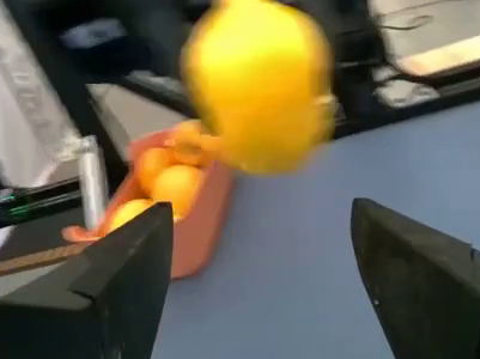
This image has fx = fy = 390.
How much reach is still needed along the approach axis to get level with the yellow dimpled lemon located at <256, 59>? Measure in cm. 2.8cm
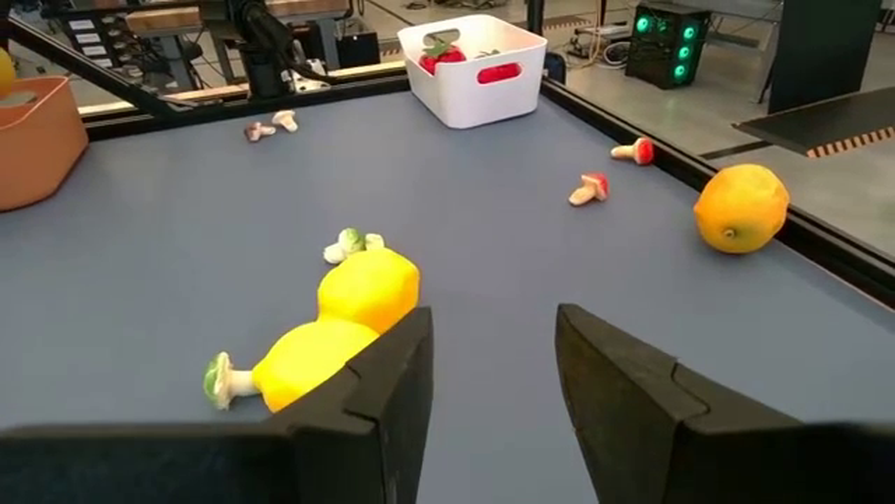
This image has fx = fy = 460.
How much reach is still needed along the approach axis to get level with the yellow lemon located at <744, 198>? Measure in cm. 20.1cm
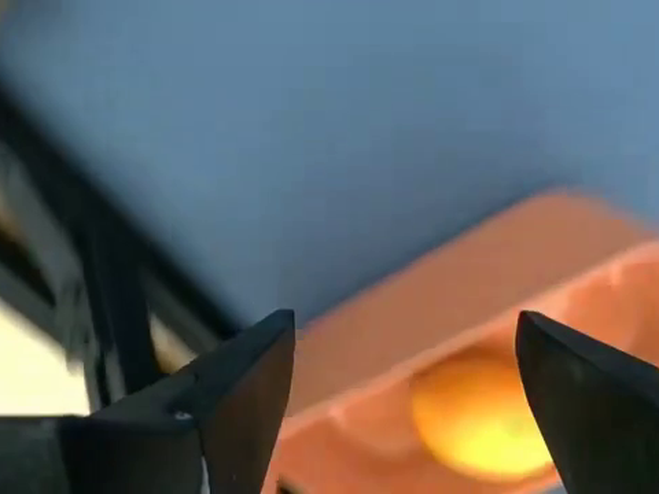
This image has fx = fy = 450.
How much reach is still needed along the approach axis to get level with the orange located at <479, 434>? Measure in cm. 6.1cm
